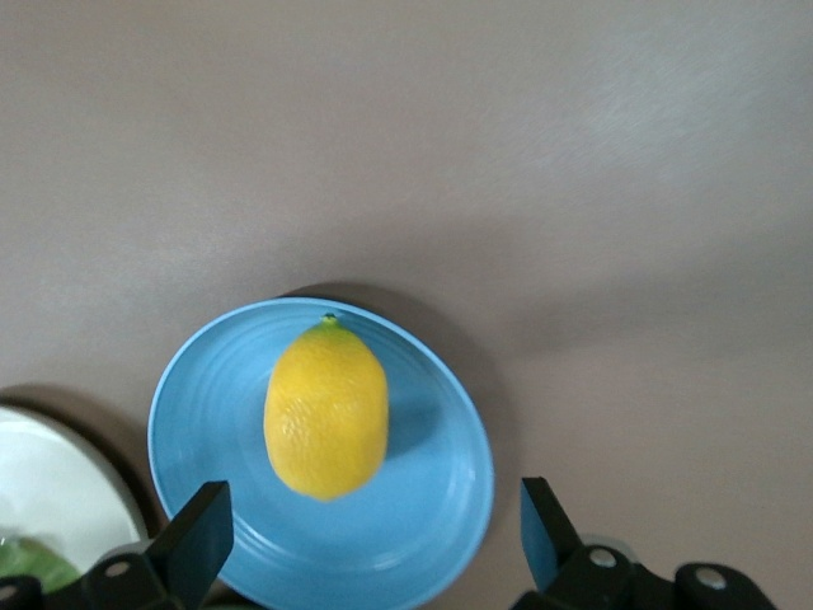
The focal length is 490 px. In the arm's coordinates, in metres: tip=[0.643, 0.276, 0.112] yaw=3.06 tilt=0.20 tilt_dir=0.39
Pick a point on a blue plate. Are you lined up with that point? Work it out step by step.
Blue plate: at (388, 545)
Going straight down, the gripper lands at: (424, 373)
Error right in the picture ≈ -0.024 m
Error up in the picture ≈ -0.113 m
Picture right, in the arm's axes = (cos(yaw), sin(yaw)) = (cos(3.06), sin(3.06)) = (-0.997, 0.082)
Picture up, in the arm's axes = (-sin(yaw), cos(yaw)) = (-0.082, -0.997)
Move = error right × picture right + error up × picture up = -0.024 × (-0.997, 0.082) + (-0.113) × (-0.082, -0.997) = (0.033, 0.111) m
Target = tip + move = (0.643, 0.276) + (0.033, 0.111) = (0.676, 0.387) m
Length of the move = √(0.033² + 0.111²) = 0.116 m
Lined up (within 0.02 m)? 0.116 ≥ 0.02, so no
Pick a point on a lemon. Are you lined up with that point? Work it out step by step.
Lemon: at (325, 399)
Going straight down, the gripper lands at: (424, 373)
Error right in the picture ≈ -0.040 m
Error up in the picture ≈ 0.003 m
Picture right, in the arm's axes = (cos(yaw), sin(yaw)) = (cos(3.06), sin(3.06)) = (-0.997, 0.082)
Picture up, in the arm's axes = (-sin(yaw), cos(yaw)) = (-0.082, -0.997)
Move = error right × picture right + error up × picture up = -0.040 × (-0.997, 0.082) + 0.003 × (-0.082, -0.997) = (0.040, -0.006) m
Target = tip + move = (0.643, 0.276) + (0.040, -0.006) = (0.683, 0.270) m
Length of the move = √(0.040² + (-0.006)²) = 0.040 m
Lined up (within 0.02 m)? 0.040 ≥ 0.02, so no
